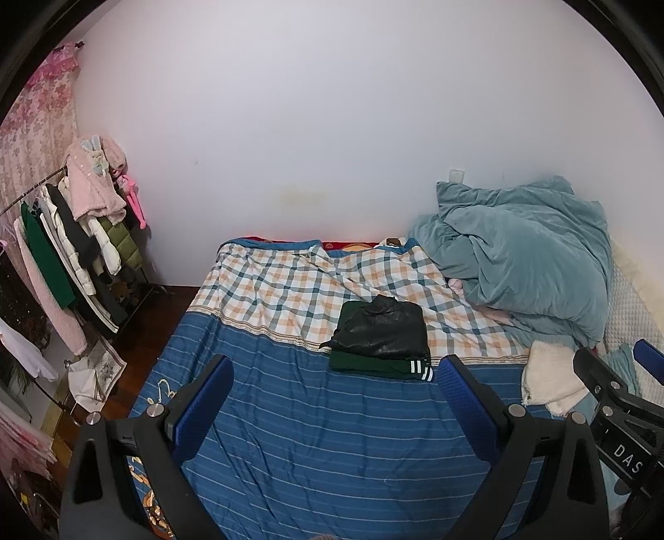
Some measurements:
deeper object, the folded dark green garment vs the surface at (294,196) - The surface at (294,196)
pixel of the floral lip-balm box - No floral lip-balm box visible
blue striped bedspread pixel - (311,436)
the surface at (401,324) distance from the surface at (177,375) - 32.3 inches
